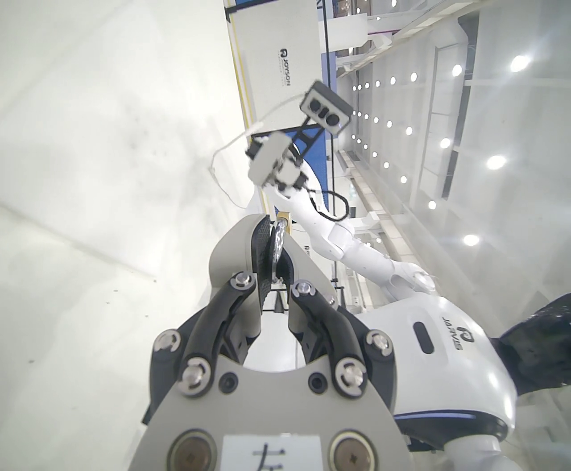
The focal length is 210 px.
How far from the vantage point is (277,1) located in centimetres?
207.9

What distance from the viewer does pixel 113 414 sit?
0.668 feet

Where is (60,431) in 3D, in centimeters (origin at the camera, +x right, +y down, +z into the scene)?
(-18.0, 16.3, 15.1)

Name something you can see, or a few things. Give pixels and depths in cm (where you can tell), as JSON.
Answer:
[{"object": "pale cabinet", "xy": [267, 44], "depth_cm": 234.9}, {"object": "white sticker", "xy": [271, 452]}]

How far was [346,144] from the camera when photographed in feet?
29.230

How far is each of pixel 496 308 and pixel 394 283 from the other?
7665 millimetres

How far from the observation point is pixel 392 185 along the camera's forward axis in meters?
8.510

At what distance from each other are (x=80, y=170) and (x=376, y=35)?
1017.8cm

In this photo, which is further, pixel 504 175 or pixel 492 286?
pixel 492 286

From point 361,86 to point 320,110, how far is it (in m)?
10.552

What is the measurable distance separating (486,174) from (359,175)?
13.457 feet

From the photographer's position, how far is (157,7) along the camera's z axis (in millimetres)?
264

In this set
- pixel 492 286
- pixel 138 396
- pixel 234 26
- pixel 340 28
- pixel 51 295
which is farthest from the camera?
pixel 340 28

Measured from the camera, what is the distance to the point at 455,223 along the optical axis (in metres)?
6.432

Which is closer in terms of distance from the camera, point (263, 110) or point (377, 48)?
point (263, 110)

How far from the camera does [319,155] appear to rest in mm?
2946

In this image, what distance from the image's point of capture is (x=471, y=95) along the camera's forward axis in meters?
5.090

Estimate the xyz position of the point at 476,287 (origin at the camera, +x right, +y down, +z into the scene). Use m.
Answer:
(5.946, 1.577, 6.062)
